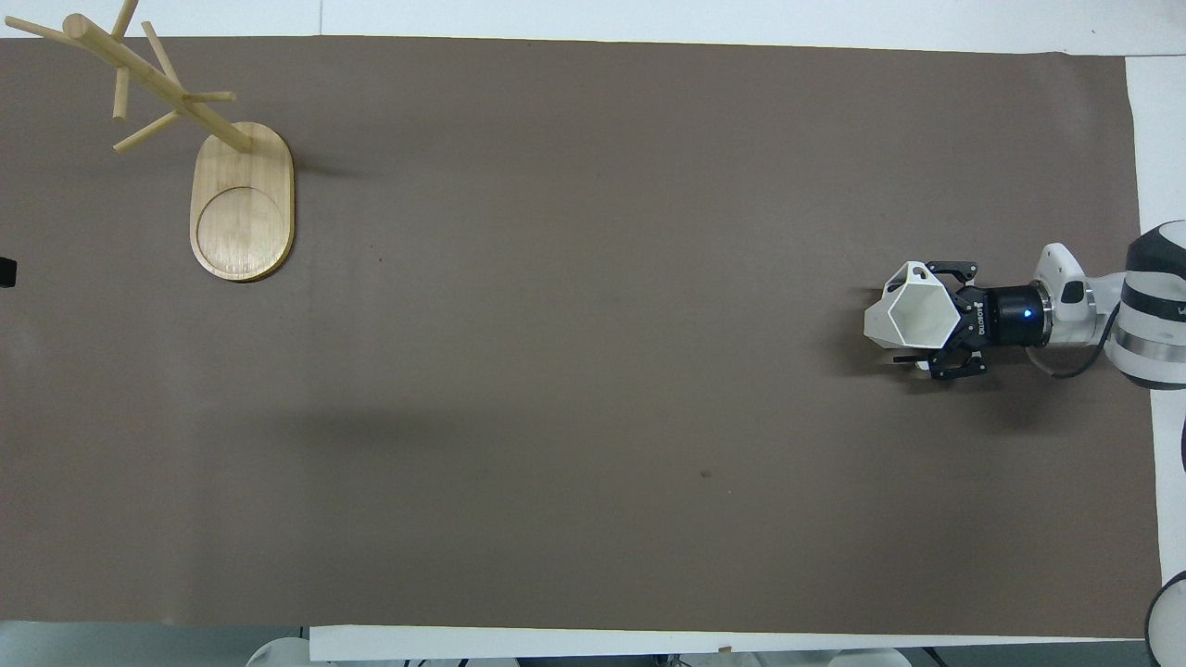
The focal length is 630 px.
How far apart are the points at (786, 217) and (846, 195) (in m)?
0.090
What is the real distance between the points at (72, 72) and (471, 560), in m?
0.877
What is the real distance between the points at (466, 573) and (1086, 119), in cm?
105.2
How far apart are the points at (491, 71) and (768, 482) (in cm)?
67.9
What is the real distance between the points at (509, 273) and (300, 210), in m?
0.296
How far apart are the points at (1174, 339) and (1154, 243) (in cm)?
10.2
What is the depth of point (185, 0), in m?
0.893
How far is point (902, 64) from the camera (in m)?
0.883
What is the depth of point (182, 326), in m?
0.849
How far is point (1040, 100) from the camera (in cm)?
87.9
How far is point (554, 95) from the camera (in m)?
0.882
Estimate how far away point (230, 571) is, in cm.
81.5
